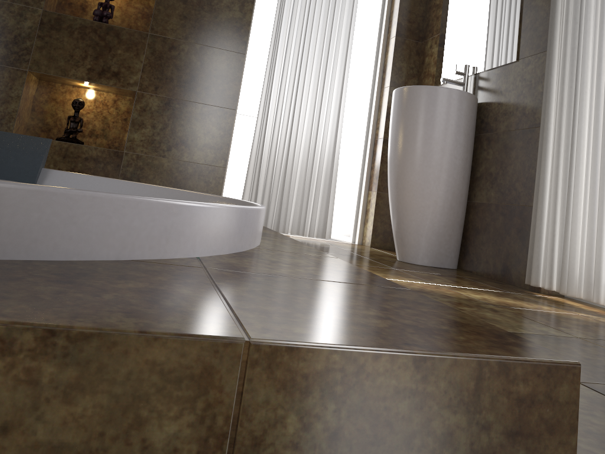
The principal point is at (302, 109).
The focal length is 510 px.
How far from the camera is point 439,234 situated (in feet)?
8.40

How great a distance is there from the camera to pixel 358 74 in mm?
3863

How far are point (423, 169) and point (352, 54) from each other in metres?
1.64

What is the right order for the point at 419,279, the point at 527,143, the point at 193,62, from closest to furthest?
1. the point at 419,279
2. the point at 527,143
3. the point at 193,62

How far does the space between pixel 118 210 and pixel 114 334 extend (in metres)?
0.32

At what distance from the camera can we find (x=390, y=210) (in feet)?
8.87

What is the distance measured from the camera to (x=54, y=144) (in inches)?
111

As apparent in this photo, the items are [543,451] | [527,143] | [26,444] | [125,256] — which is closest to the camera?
[26,444]

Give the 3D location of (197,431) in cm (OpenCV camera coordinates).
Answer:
(-8, 25, 39)

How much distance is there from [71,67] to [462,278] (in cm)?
234

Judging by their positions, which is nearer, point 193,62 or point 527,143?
point 527,143

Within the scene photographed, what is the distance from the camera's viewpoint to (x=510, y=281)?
230cm

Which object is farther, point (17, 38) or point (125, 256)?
point (17, 38)

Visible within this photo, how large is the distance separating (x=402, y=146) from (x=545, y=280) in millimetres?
903

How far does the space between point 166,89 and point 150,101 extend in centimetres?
12

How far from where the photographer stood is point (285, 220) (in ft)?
10.1

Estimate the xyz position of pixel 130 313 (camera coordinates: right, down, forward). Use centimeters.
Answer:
(-15, 17, 43)

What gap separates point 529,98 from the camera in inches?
95.0

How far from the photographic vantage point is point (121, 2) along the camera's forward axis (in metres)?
3.30

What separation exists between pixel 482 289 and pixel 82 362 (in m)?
1.89

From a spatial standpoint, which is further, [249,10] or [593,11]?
[249,10]

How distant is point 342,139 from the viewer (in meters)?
3.88

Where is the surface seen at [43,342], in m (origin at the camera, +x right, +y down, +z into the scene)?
(-0.19, 0.17, 0.37)
